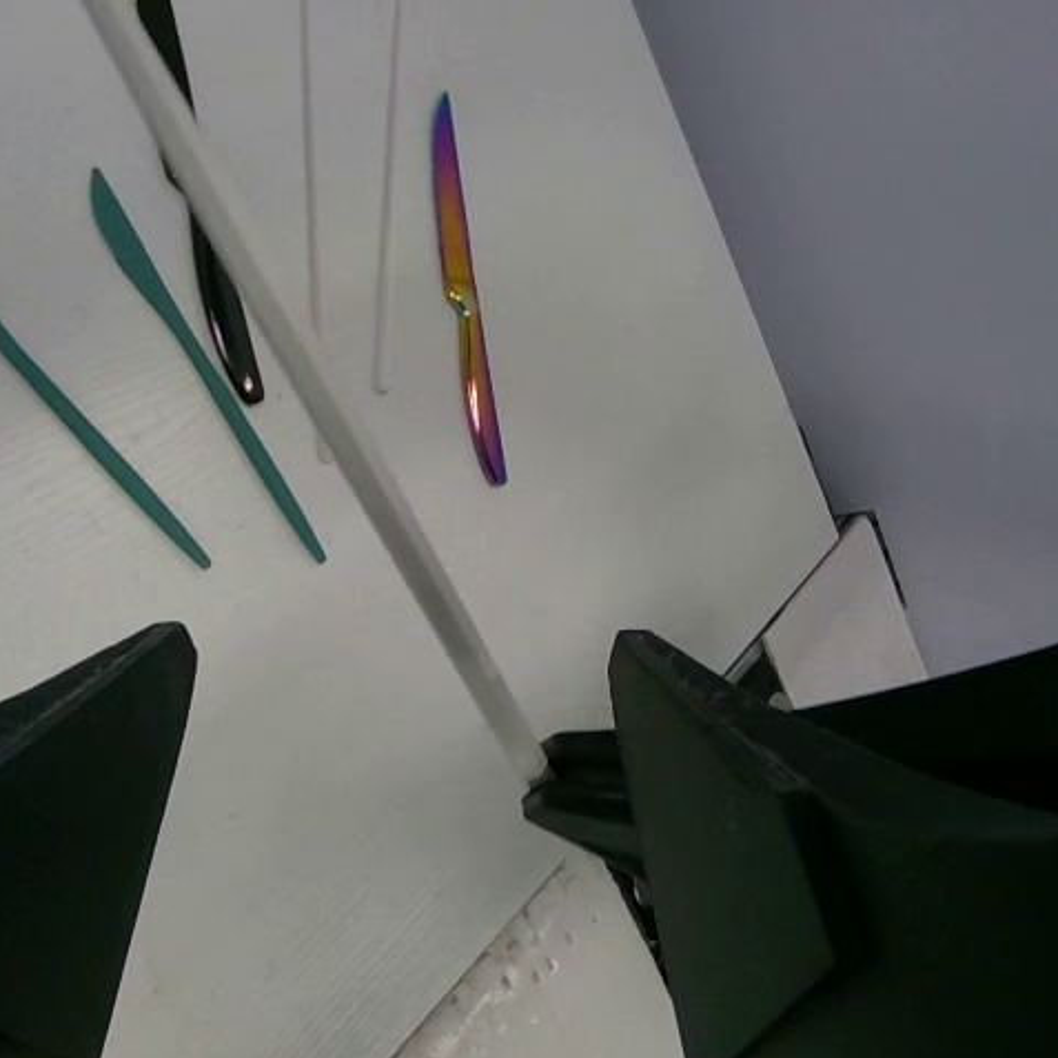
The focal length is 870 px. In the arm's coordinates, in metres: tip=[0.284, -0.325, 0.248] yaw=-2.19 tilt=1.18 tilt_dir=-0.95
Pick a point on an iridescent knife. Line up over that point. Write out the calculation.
Iridescent knife: pixel (453, 238)
Spot straight below the gripper: (47, 672)
Offset right in the image: about 0.180 m
Offset up in the image: about 0.231 m
Image right, in the arm's axes = (cos(yaw), sin(yaw)) = (cos(-2.19), sin(-2.19)) = (-0.580, -0.814)
Image up, in the arm's axes = (-sin(yaw), cos(yaw)) = (0.814, -0.580)
Move = offset right * image right + offset up * image up = 0.180 * (-0.580, -0.814) + 0.231 * (0.814, -0.580) = (0.084, -0.280) m
New position = tip + move = (0.284, -0.325) + (0.084, -0.280) = (0.368, -0.605) m
Length of the move = sqrt(0.084^2 + (-0.280)^2) = 0.292 m
Lined up before moving (within 0.02 m)? 0.292 >= 0.02, so no
